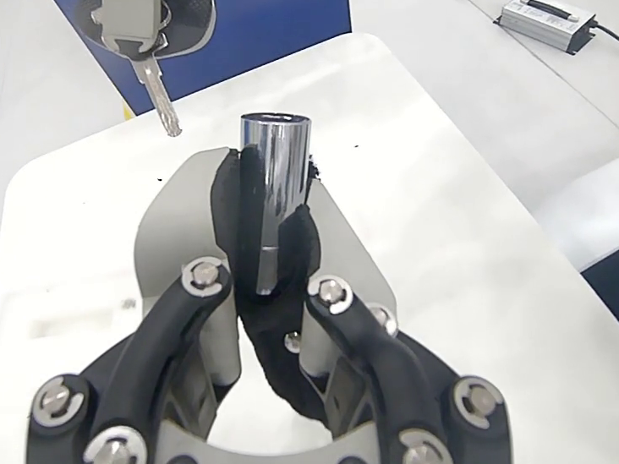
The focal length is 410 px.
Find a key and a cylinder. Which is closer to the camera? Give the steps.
Key: pixel (148, 71), depth ~ 17.3 cm
Cylinder: pixel (272, 139), depth ~ 11.4 cm
Depths: 11.4 < 17.3
Closer: cylinder
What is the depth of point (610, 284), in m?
0.62
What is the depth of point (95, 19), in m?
0.17
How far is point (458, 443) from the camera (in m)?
0.07
